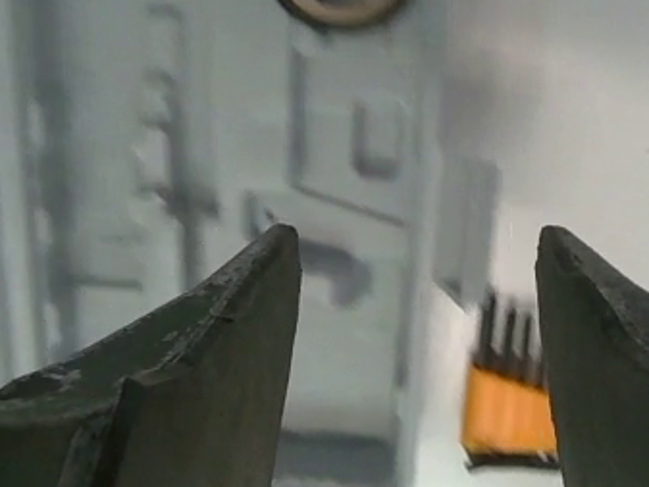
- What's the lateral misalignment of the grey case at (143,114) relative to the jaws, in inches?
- It comes to 3.2 in left.
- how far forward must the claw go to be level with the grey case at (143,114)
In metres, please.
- The grey case at (143,114): 0.070 m.
